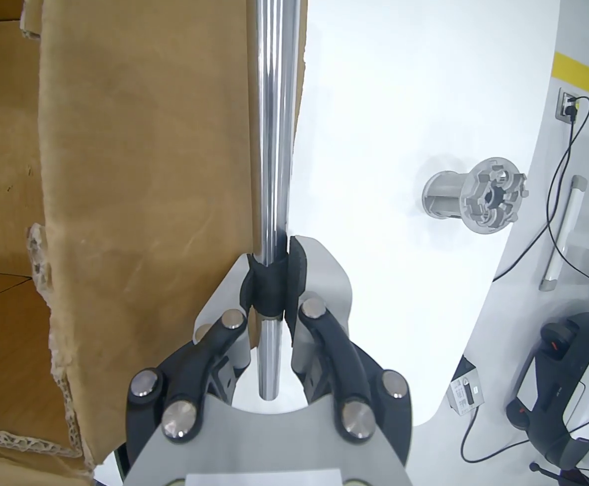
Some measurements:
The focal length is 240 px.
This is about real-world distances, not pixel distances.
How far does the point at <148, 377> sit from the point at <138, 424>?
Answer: Best guess: 1.1 cm.
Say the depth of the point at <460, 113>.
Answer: 22.7 cm, roughly.
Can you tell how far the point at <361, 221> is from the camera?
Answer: About 24.0 cm from the camera.
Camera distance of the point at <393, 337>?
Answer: Roughly 27.8 cm.
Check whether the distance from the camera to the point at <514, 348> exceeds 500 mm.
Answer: yes
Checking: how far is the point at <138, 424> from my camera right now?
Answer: 6.0 cm or so.
